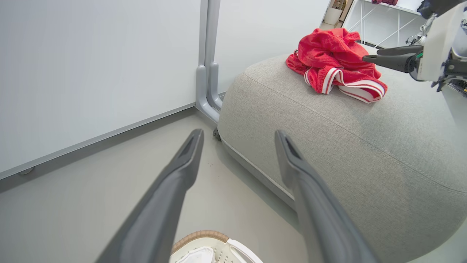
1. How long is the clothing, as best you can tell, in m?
0.203 m.
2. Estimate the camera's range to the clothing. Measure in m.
0.369 m.
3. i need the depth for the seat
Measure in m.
0.347 m.
